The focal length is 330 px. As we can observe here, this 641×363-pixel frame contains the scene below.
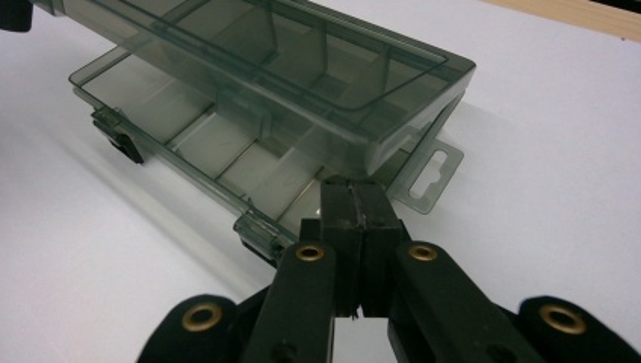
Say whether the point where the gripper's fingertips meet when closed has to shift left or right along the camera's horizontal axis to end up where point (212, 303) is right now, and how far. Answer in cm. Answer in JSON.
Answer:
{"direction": "left", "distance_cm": 2.9}

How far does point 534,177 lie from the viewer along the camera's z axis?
0.629 ft

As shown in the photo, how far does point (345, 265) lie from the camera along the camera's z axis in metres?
0.078

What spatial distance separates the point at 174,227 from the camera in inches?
7.30

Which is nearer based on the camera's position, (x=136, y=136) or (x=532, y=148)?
(x=136, y=136)

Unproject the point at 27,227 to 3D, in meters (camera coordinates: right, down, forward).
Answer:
(-0.169, 0.027, 0.189)

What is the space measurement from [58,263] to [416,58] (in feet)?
0.751

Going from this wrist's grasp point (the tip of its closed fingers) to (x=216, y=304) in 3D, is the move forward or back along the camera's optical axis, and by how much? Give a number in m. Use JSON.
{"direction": "back", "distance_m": 0.052}

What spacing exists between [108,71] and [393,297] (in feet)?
0.730

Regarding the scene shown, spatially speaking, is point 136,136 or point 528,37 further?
point 528,37

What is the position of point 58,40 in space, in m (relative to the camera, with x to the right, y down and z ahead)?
(-0.231, -0.124, 0.288)

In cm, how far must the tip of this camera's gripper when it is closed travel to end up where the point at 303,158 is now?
6.5

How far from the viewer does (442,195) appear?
188 millimetres

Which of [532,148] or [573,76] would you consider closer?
[532,148]

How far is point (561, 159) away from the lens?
0.197 m

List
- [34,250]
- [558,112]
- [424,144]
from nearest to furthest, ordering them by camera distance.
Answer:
[424,144] < [34,250] < [558,112]

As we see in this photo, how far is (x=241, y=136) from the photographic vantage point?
0.200 metres

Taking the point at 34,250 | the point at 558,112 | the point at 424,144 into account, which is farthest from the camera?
the point at 558,112

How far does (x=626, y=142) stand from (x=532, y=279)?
117 millimetres

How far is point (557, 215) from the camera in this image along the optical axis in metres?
0.179

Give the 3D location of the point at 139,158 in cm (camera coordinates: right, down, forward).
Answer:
(-11.2, -1.4, 20.4)

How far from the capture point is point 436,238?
17.5 centimetres

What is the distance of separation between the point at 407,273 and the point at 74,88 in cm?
22.1

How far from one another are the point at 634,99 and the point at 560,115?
53 mm

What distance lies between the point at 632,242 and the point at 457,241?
8.9cm

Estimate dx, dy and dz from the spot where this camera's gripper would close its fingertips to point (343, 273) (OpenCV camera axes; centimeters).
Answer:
(-0.3, 1.6, -3.4)

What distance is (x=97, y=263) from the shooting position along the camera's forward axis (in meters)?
0.176
